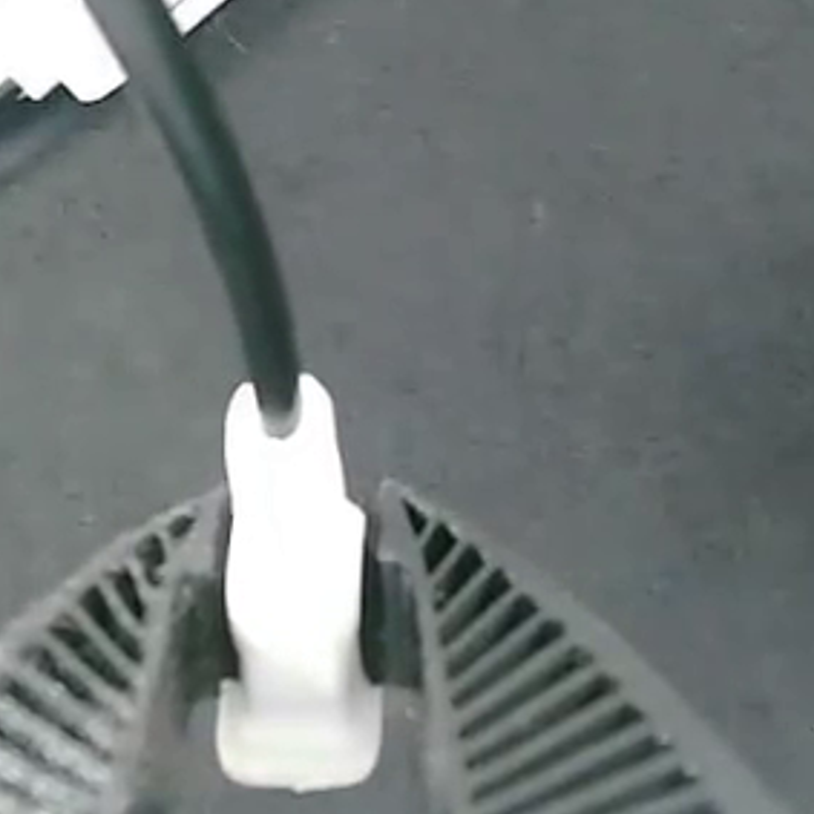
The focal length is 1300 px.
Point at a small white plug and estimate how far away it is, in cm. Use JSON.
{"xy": [289, 611], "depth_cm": 12.3}
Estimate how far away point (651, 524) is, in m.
0.218
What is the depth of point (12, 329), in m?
0.264
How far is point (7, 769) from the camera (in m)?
0.092
